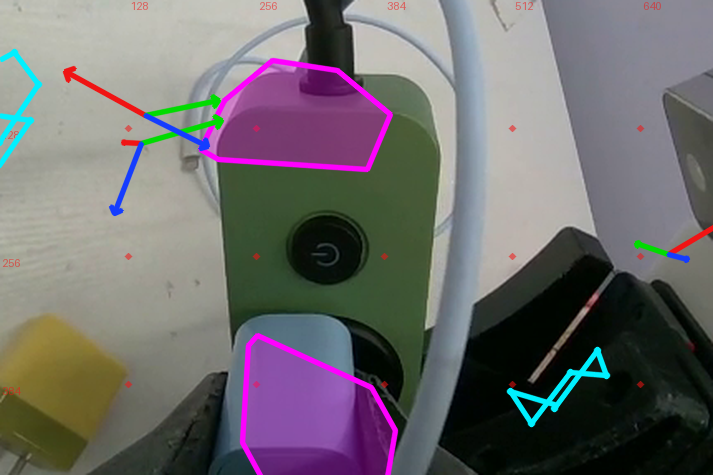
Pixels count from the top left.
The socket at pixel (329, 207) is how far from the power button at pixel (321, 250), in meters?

My estimate is 0.010 metres.

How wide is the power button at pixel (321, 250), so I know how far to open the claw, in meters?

Roughly 0.015 metres.

